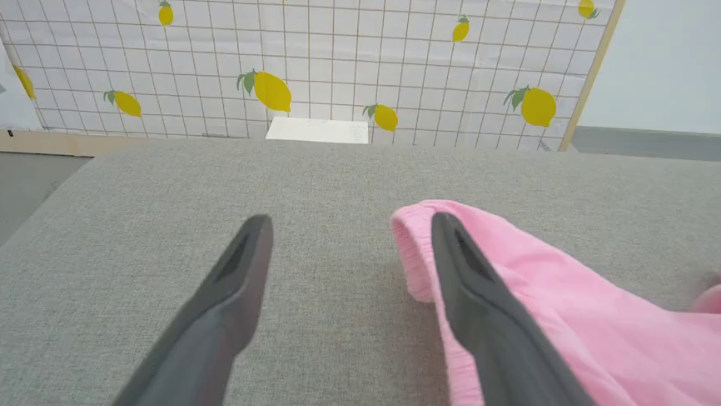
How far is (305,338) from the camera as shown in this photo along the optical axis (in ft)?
0.734

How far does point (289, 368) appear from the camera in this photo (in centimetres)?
20.9

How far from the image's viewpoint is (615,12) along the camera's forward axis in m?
0.724

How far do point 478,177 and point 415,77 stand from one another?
482 mm

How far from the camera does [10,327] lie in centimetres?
22.3

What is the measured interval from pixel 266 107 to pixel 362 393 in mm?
720

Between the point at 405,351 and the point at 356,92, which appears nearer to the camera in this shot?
the point at 405,351

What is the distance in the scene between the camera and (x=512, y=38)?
75.2 cm

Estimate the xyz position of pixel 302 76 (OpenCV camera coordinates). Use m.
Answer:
(-0.114, -0.247, 0.791)

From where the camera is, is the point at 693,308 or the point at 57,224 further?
the point at 57,224

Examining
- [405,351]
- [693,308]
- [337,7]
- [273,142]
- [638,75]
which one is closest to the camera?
[405,351]

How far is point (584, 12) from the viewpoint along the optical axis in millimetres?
725

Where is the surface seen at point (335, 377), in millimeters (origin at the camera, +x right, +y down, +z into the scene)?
(-13, 87, 207)

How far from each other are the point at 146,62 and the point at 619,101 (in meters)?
1.048

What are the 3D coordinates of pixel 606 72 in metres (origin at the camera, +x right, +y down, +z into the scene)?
(0.549, -0.294, 0.945)

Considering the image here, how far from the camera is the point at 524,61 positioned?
0.777m

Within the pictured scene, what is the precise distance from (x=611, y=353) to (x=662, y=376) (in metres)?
0.022

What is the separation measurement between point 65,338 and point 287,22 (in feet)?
2.139

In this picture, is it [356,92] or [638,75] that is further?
[638,75]

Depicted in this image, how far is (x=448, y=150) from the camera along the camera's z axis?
1.334ft

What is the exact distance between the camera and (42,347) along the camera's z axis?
0.213 metres

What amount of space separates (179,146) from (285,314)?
244mm

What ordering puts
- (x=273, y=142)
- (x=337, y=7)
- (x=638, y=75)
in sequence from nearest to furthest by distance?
(x=273, y=142) < (x=337, y=7) < (x=638, y=75)
